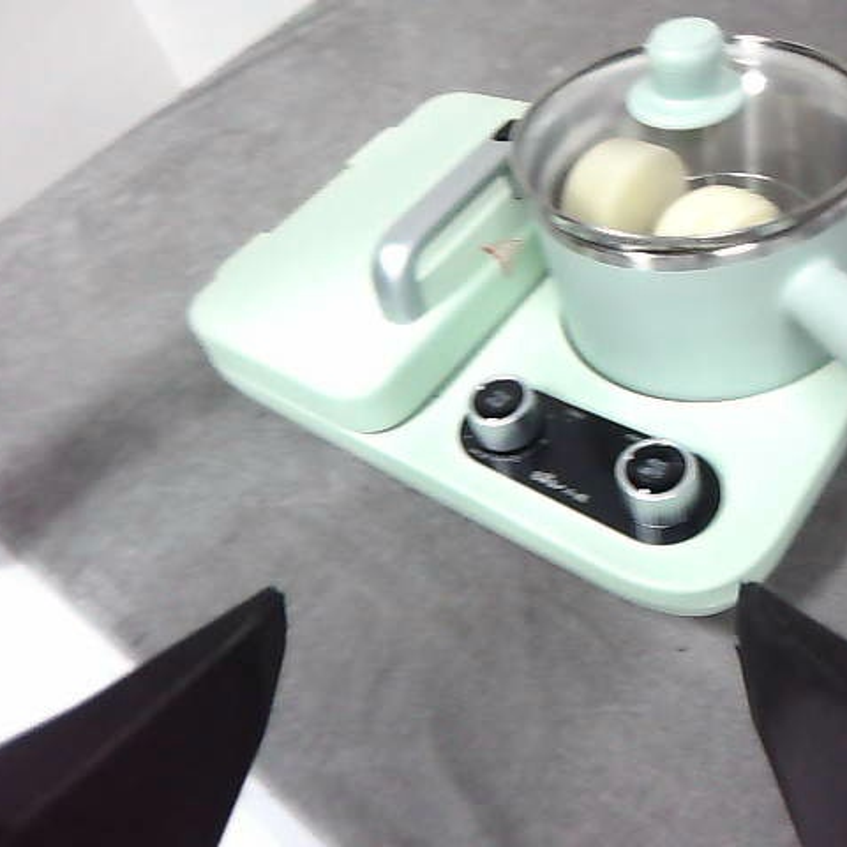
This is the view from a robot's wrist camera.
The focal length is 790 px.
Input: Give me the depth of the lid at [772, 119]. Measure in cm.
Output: The depth is 37.3cm.
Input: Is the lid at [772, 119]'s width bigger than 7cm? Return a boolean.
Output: True
